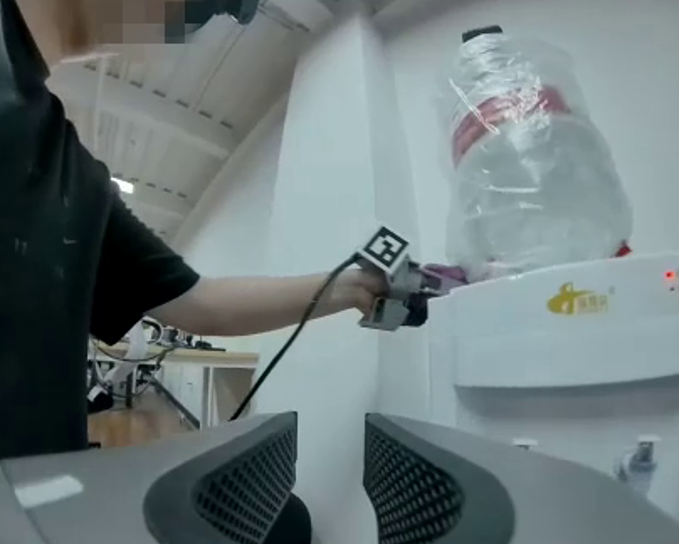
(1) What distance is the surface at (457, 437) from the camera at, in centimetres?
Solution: Somewhere near 7.4 cm.
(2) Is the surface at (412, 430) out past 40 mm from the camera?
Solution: yes
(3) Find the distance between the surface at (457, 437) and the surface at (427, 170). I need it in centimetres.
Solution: Around 88.7 cm, point to point.
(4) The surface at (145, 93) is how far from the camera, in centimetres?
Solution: 185.3 cm, roughly.
